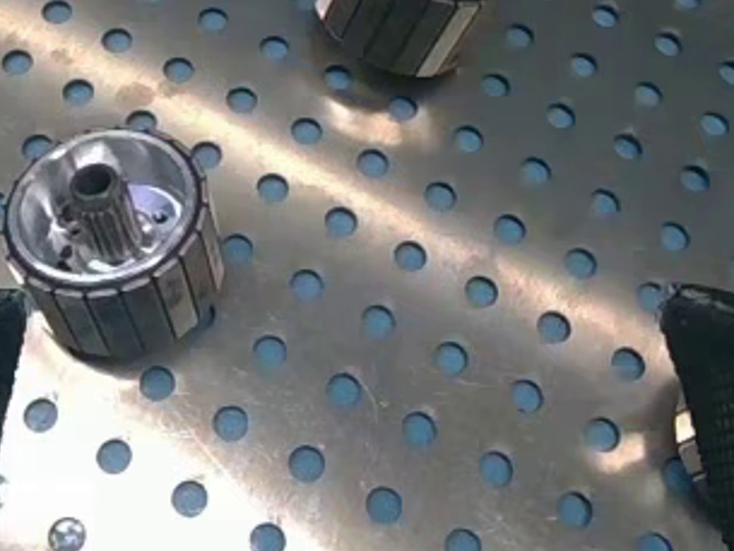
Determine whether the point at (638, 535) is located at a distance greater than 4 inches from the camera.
Yes.
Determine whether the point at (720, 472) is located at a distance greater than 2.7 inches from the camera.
Yes.
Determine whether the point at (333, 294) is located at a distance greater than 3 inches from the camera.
Yes.
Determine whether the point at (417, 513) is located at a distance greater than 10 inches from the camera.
No.
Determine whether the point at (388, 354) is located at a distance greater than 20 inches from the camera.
No.
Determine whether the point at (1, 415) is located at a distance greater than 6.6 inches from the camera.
No.
